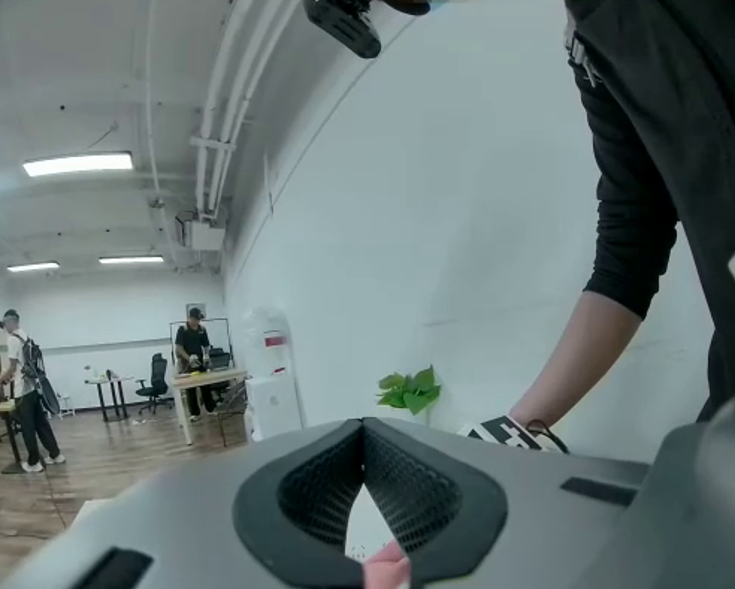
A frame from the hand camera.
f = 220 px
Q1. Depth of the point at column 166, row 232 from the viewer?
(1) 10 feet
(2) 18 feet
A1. (1)

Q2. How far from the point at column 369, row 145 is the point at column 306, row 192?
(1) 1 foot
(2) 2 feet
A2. (2)

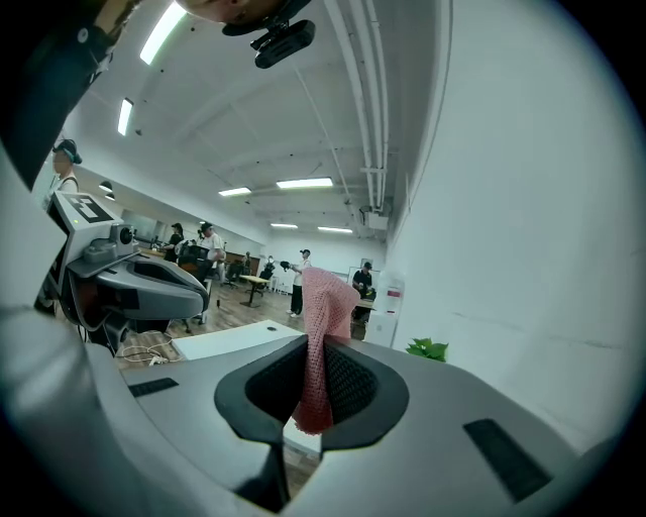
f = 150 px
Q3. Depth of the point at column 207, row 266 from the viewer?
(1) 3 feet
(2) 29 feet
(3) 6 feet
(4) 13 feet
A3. (3)

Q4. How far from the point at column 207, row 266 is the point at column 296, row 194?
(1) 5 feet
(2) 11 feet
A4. (2)

